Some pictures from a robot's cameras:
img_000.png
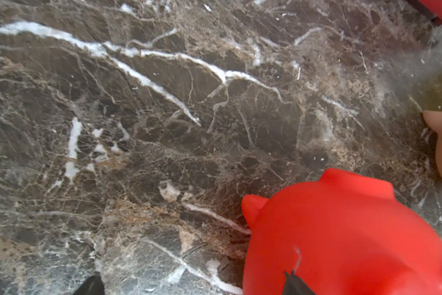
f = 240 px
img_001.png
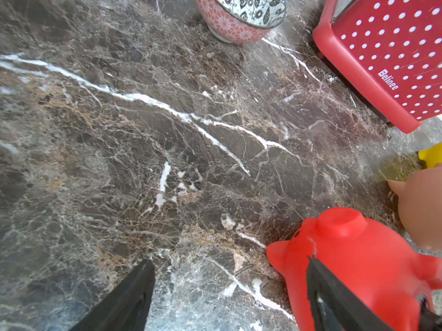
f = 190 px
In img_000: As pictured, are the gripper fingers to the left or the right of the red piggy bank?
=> Left.
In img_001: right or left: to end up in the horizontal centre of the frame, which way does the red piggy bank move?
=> Left.
